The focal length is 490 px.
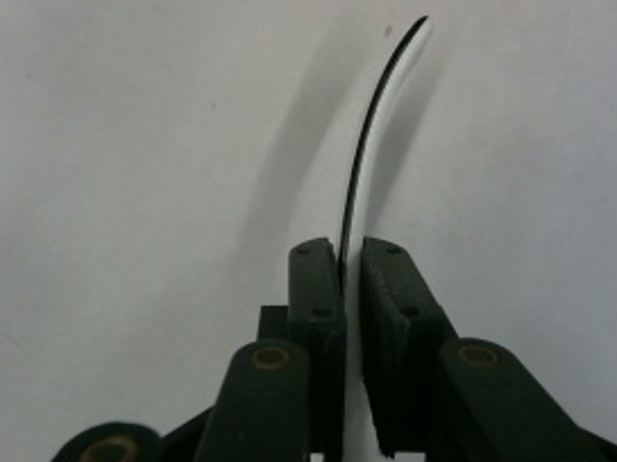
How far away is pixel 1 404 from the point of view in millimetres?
127

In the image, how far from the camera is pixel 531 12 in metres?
0.143

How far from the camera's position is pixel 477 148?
13.9 centimetres

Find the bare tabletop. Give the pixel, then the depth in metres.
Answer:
(48, 200), 0.133 metres

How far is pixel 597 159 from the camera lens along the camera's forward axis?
0.459 ft

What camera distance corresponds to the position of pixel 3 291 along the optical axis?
0.130 m

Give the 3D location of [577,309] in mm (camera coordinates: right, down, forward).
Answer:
(75, 22, 136)

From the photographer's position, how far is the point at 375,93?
0.139m

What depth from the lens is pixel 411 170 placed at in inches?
5.42

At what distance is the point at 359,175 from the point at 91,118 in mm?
75

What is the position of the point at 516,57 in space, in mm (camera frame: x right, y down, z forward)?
(59, -49, 142)

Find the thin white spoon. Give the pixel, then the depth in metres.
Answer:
(366, 166), 0.134 metres

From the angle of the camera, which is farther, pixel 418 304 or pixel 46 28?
pixel 46 28

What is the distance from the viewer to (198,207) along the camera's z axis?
13.4cm

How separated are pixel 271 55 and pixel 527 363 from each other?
11.1cm

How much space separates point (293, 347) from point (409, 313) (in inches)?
0.74

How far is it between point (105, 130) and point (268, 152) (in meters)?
0.045
